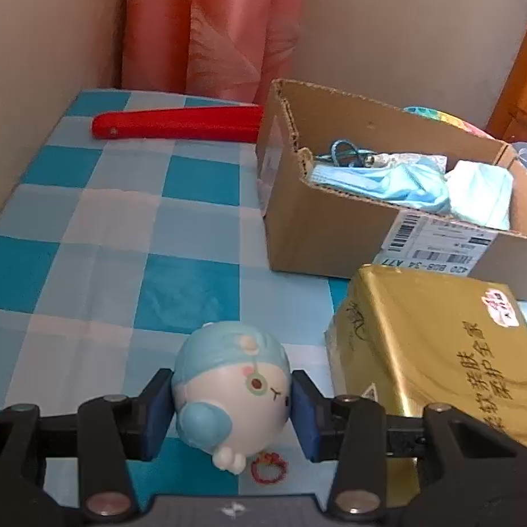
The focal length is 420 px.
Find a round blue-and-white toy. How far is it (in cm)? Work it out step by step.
Location: (232, 372)
Edge pixels: (180, 351), (280, 430)
Size in pixels = sqrt((280 - 180)**2 + (430 - 351)**2) = 127 px
Real size ~ 4.1 cm
Depth = focal length * real size / size in pixels = 420 * 4.1 / 127 = 13.6 cm
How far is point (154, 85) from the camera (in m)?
0.529
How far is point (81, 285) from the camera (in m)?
0.229
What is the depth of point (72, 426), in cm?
9.2
